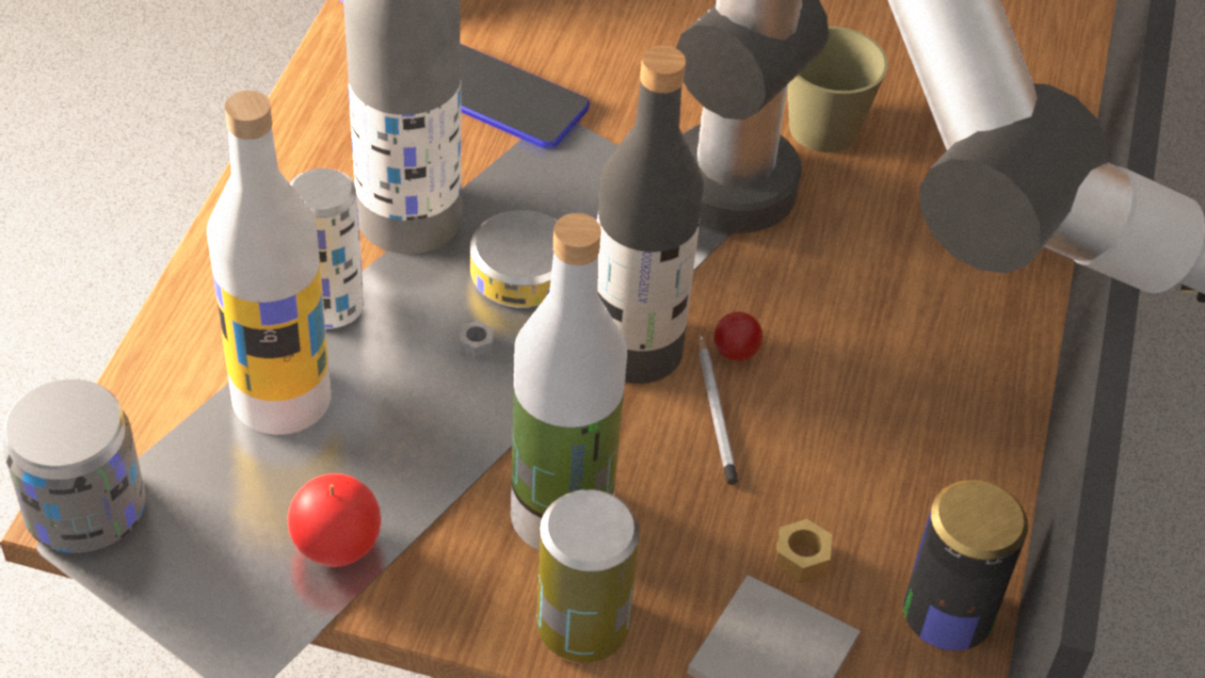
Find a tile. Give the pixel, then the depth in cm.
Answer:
(773, 638), 136.1 cm

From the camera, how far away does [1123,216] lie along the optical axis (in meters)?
1.241

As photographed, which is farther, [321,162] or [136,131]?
[136,131]

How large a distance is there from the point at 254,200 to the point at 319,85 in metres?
0.452

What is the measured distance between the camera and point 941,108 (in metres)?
1.241

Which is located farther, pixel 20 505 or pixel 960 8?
pixel 20 505

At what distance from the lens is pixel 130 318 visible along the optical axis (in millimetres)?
2374

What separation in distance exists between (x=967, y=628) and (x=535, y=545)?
1.037ft

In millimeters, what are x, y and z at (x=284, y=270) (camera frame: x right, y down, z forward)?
(-222, -48, 1340)

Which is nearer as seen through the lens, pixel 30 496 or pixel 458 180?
pixel 30 496

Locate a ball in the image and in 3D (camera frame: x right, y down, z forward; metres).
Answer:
[738, 336], at (0.107, -0.002, 1.516)

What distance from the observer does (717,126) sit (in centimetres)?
158.4

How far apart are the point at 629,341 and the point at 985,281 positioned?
33.4 cm

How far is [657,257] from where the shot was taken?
1.413 m

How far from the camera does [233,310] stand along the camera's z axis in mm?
1371

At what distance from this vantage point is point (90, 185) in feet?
8.277

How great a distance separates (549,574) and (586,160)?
1.669 feet

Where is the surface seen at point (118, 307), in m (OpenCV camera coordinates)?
(-0.601, -0.039, 2.385)

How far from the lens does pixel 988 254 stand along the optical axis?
123.5cm
